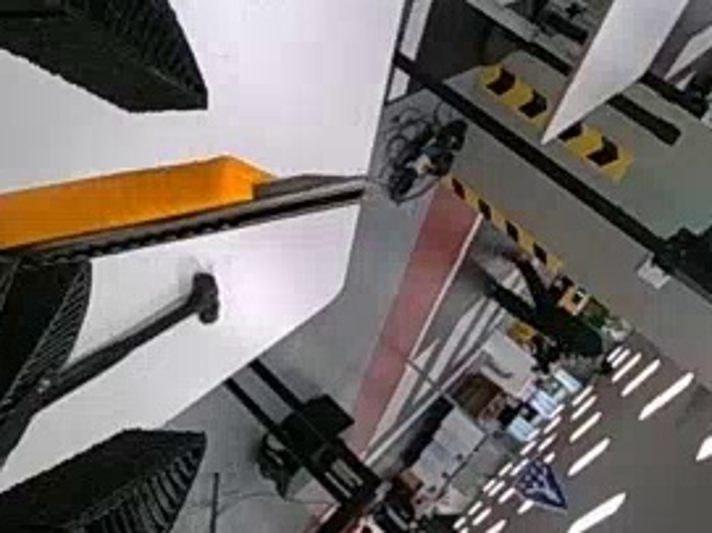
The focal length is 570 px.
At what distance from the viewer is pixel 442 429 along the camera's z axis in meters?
9.359

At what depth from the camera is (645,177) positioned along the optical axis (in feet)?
7.806

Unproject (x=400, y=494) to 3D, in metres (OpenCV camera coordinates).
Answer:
(0.776, 3.903, 9.643)

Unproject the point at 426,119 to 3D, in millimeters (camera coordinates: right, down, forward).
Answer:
(319, -653, 2509)

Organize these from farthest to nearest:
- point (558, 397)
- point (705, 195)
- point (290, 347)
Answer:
point (558, 397) → point (290, 347) → point (705, 195)

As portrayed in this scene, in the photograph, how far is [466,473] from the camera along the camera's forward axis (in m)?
9.368

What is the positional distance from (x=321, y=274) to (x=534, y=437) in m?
10.738

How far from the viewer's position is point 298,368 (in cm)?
366.2

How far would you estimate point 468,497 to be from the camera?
939.0 cm

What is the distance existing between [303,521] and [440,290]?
11.340 feet

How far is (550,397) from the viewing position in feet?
36.261

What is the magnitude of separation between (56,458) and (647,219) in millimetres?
2410

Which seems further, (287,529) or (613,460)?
(613,460)

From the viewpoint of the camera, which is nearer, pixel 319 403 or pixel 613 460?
pixel 319 403

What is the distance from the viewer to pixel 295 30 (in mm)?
483

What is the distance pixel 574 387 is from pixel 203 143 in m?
11.904

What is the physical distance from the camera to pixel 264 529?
552.6 centimetres

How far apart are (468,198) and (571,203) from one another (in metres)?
0.578

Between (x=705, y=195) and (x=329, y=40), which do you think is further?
(x=705, y=195)

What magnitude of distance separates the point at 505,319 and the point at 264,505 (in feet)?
17.973

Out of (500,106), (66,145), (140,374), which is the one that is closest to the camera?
(66,145)

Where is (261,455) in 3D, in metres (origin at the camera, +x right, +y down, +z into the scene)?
(-0.631, 1.287, 3.946)

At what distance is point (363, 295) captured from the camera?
11.897ft
